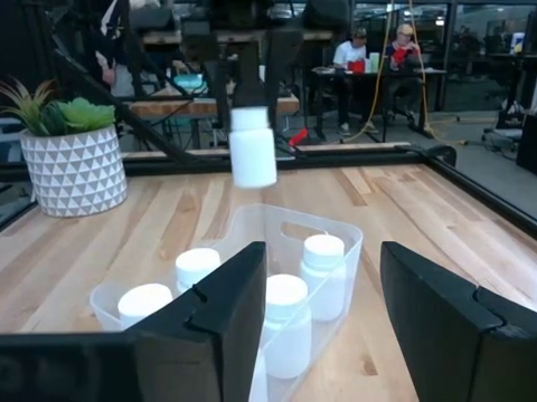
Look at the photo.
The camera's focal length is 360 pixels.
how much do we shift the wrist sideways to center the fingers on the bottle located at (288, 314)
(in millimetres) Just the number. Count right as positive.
-17
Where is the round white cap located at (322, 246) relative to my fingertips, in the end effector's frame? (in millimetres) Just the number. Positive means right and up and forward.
(11, -93, 189)
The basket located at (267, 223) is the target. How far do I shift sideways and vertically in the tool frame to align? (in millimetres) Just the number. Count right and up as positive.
(-42, -101)
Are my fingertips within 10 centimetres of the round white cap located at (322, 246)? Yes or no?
no
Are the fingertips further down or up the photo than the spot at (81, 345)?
up
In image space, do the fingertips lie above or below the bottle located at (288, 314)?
above
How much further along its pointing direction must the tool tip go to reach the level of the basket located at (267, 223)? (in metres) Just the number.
0.256
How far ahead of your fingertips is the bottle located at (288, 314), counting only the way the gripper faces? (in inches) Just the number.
4.4
